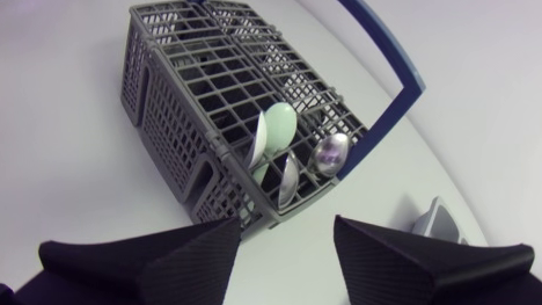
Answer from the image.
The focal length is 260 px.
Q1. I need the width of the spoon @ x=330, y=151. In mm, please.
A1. 22

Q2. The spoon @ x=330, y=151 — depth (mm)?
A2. 168

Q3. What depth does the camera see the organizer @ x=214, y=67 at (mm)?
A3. 191

